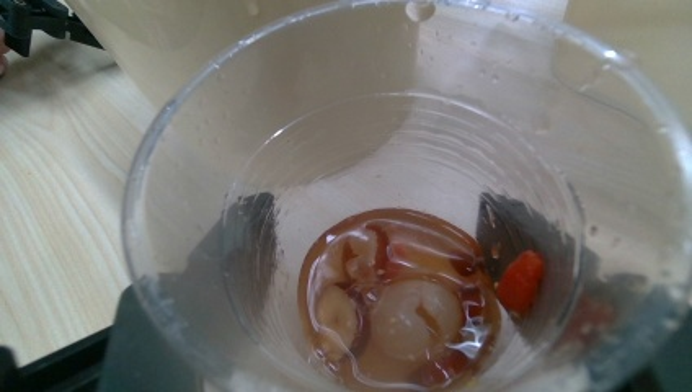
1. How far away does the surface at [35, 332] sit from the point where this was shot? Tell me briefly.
The surface at [35, 332] appears at a camera distance of 0.149 m.
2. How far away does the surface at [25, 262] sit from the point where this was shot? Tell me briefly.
The surface at [25, 262] appears at a camera distance of 0.171 m.
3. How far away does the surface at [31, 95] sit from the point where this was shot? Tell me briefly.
The surface at [31, 95] appears at a camera distance of 0.265 m.
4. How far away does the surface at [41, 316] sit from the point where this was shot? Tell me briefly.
The surface at [41, 316] appears at a camera distance of 0.153 m.
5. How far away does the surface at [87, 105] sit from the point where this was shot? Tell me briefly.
The surface at [87, 105] appears at a camera distance of 0.245 m.
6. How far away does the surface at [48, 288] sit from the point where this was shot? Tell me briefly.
The surface at [48, 288] appears at a camera distance of 0.160 m.
